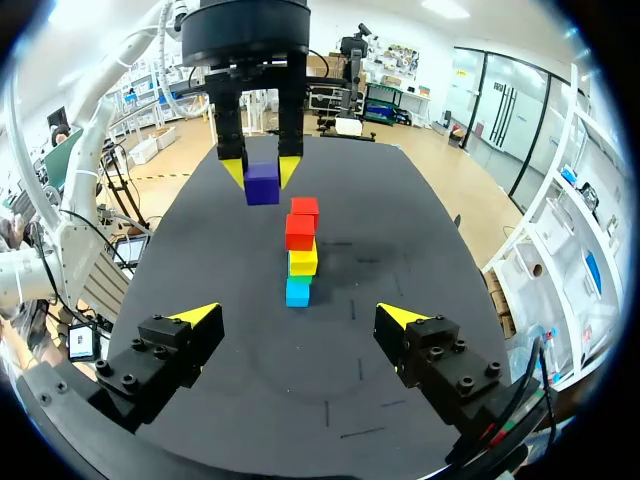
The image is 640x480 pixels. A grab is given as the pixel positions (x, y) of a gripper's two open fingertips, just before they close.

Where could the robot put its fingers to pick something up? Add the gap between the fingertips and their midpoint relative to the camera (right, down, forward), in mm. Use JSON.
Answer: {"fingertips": [[277, 241], [324, 243]], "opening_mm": 55, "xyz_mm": [-6, 11, 251]}

